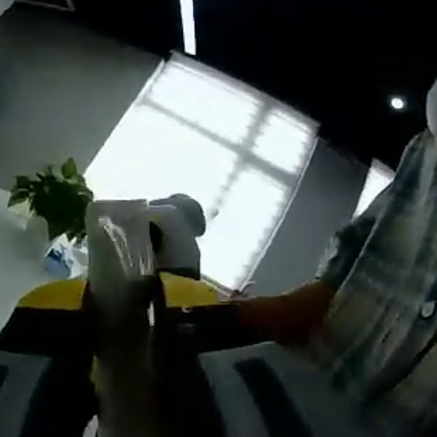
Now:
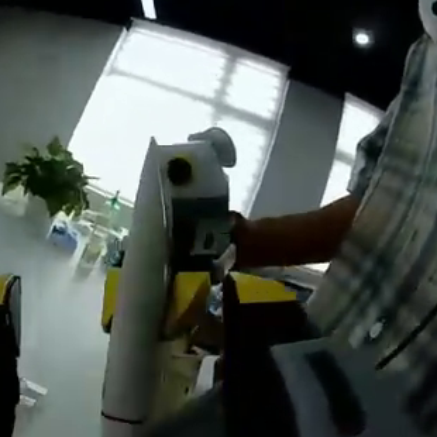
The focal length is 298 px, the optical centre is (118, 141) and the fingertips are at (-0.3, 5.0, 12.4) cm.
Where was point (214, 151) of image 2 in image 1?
[187, 220]
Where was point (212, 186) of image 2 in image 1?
[180, 256]
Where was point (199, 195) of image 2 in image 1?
[165, 264]
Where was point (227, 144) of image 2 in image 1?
[199, 215]
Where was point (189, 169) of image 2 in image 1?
[161, 235]
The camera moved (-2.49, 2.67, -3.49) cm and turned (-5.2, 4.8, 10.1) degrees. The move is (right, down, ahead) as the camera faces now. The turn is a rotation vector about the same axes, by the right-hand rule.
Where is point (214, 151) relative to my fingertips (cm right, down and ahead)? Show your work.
In image 1: (187, 220)
Lens distortion: too large to triangulate
Depth ≈ 24.0 cm
Right of the camera ≈ 8.1 cm
Down from the camera ≈ 0.9 cm
From the fingertips = (right, down, depth) − fingertips = (8.1, 0.9, 24.0) − (-0.3, 5.0, 12.4) = (8.4, -4.1, 11.6) cm
If I closed now, would that point be between the fingertips? no
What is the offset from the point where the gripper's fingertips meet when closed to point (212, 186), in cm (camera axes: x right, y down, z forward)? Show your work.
In image 1: (180, 256)
Lens distortion: too large to triangulate
Depth ≈ 22.6 cm
Right of the camera ≈ 7.4 cm
Down from the camera ≈ 3.6 cm
From the fingertips = (right, down, depth) − fingertips = (7.4, 3.6, 22.6) − (-0.3, 5.0, 12.4) = (7.7, -1.4, 10.2) cm
If I closed now, would that point be between the fingertips? no
